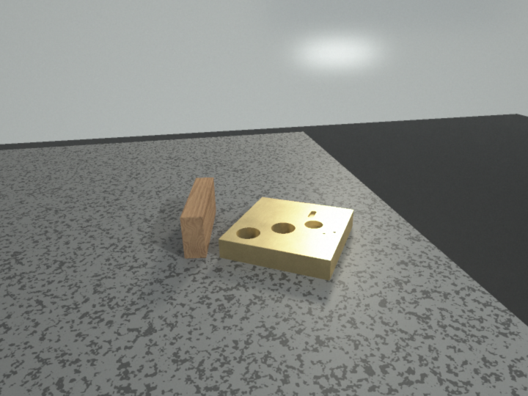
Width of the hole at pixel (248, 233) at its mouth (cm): 3.6
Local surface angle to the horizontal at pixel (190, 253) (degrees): 90
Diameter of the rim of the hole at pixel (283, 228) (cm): 3.7
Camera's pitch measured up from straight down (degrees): 67
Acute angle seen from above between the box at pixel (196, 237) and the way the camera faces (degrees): 1
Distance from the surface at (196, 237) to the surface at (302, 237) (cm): 15.1
